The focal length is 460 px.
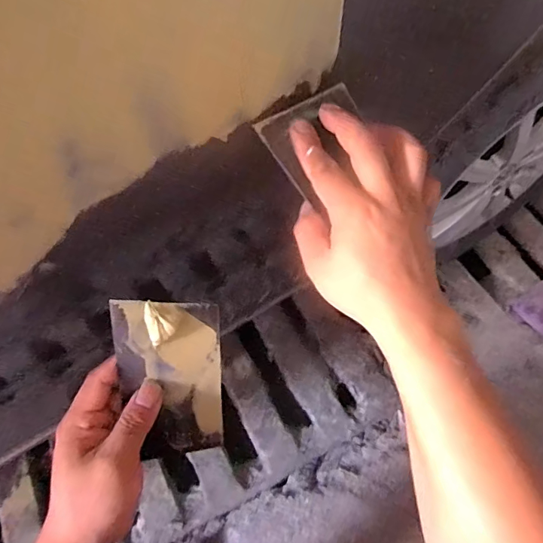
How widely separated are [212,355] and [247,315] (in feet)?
1.04

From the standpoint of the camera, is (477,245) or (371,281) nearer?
(371,281)

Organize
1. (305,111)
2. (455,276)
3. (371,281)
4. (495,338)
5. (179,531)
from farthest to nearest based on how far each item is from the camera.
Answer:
(455,276)
(495,338)
(179,531)
(305,111)
(371,281)

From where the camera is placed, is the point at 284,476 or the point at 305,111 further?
the point at 284,476

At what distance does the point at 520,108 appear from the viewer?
0.65 meters

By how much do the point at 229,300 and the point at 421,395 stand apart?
1.258 ft

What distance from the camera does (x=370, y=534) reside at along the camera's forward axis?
0.76 metres

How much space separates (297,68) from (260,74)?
0.03 metres

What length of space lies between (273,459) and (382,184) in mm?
729

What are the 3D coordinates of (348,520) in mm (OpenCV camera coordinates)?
(129, 418, 774)

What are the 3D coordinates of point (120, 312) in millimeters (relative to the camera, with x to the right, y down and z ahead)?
(-104, 29, 320)

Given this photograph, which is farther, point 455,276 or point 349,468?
point 455,276

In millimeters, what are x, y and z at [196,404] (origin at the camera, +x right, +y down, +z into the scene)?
(-57, 102, 356)

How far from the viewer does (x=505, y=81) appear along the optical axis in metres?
0.61

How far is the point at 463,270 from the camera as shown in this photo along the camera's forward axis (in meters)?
1.11

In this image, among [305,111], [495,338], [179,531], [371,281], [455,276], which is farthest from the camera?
[455,276]

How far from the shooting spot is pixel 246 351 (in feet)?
3.24

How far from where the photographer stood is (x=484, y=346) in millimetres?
991

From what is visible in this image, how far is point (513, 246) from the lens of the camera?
1.12 m

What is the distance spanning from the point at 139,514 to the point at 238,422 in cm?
23.4

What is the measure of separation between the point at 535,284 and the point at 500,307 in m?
0.10

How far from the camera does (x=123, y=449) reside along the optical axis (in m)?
0.31

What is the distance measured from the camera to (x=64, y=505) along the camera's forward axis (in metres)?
0.30
